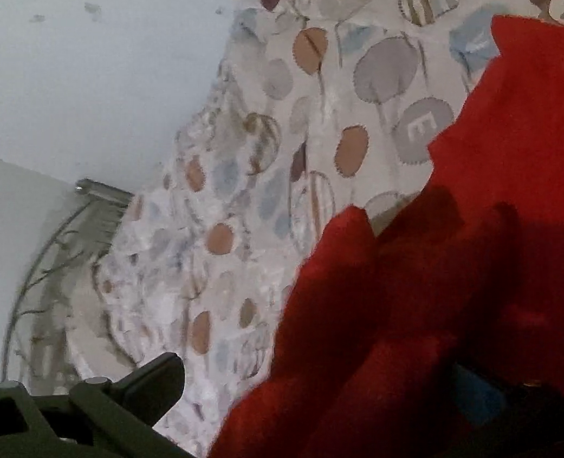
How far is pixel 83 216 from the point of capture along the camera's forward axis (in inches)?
72.29

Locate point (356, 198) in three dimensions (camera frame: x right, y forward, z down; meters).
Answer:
(0.061, 0.331, -0.026)

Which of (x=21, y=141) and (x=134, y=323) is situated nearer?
(x=134, y=323)

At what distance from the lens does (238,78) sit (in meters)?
0.57

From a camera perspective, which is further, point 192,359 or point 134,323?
point 134,323

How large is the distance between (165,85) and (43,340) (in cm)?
115.1

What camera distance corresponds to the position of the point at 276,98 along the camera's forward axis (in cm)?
50.9

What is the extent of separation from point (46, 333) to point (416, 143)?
1670 millimetres

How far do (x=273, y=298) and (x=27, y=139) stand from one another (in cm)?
185.9

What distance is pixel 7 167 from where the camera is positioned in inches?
69.91

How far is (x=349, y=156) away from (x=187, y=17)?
125.0 cm

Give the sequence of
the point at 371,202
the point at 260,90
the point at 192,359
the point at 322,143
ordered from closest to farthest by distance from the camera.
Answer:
the point at 371,202, the point at 322,143, the point at 260,90, the point at 192,359

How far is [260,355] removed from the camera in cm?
41.1

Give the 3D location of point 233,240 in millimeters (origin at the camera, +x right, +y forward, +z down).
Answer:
(-69, 572, 15)

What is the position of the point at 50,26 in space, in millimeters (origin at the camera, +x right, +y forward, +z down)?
(-922, 1263, -812)

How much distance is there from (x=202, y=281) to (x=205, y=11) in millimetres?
1102

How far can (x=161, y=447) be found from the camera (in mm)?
65

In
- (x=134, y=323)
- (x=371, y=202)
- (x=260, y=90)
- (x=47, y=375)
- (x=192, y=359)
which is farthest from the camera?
(x=47, y=375)

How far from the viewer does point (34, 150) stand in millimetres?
1758

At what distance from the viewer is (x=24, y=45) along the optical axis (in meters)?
1.31

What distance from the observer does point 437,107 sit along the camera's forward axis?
0.899 feet

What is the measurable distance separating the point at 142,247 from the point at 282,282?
53.8cm

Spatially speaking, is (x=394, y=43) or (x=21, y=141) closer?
(x=394, y=43)
